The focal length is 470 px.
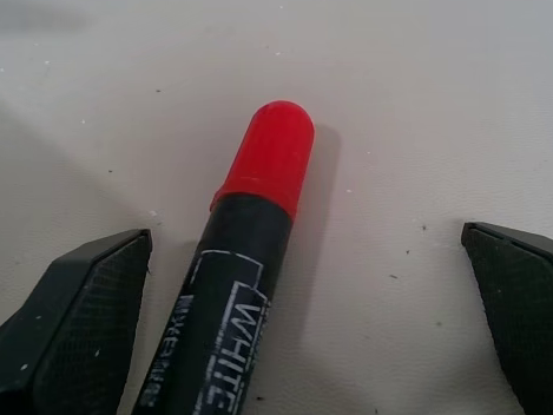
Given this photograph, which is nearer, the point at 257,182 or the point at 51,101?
the point at 257,182

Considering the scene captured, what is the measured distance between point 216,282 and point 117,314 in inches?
0.72

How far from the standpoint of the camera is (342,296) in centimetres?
10.0

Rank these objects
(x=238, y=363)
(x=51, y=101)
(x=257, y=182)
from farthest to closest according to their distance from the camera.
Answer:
(x=51, y=101)
(x=257, y=182)
(x=238, y=363)

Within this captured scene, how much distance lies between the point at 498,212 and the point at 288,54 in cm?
8.0

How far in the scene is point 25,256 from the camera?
10.9 cm

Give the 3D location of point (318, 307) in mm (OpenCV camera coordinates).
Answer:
(9, 21, 99)

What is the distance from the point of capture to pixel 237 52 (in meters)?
0.152

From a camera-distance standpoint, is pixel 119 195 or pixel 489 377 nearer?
pixel 489 377

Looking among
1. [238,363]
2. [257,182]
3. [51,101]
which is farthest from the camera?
[51,101]

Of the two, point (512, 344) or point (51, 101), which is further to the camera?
point (51, 101)

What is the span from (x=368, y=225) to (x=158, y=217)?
0.051 meters

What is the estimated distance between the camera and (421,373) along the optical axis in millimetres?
90

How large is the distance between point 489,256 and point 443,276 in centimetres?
1.6

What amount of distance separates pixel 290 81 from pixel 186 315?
0.089 meters

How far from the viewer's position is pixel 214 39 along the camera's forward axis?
15.8 centimetres

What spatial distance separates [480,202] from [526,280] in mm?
39

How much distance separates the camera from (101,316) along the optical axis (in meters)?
0.073

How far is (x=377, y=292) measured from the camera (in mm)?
100

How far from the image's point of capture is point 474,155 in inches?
4.76

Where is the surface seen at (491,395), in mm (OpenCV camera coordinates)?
(40, 35, 87)

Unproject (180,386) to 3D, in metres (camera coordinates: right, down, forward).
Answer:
(-0.014, 0.026, 0.068)

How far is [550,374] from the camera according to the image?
7.1cm
